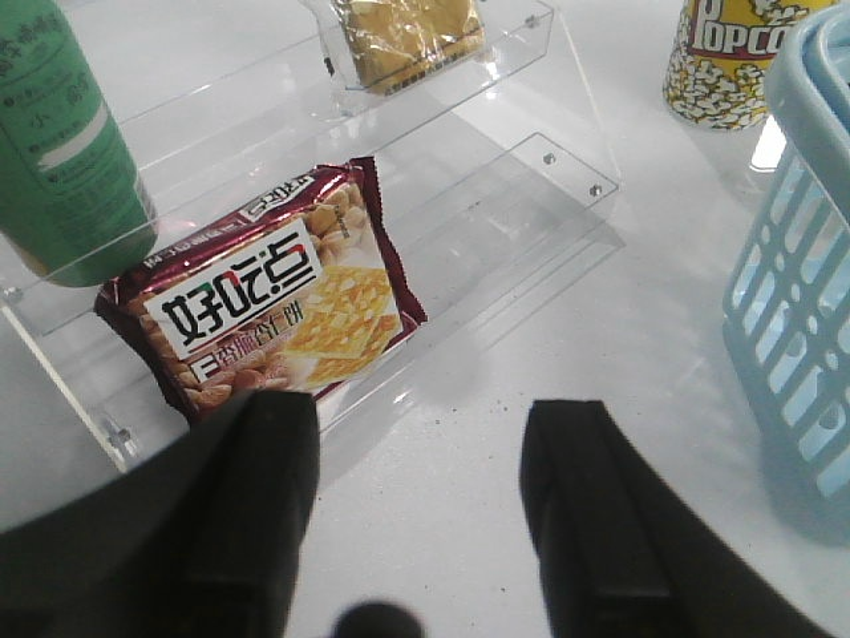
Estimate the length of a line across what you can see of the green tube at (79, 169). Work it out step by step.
True size ≈ 10.4 cm
Endpoints: (79, 44), (79, 286)
Apparent size = 286 − 44 = 242 px
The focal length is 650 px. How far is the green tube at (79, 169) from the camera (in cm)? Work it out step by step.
Depth = focal length × true size ÷ apparent size = 650 × 10.4 ÷ 242 = 27.9 cm
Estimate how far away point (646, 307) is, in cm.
43.0
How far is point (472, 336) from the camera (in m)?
0.418
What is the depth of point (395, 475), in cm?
36.4
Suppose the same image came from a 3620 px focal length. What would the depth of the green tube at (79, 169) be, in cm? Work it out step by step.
Depth = focal length × true size ÷ apparent size = 3620 × 10.4 ÷ 242 = 155.6 cm
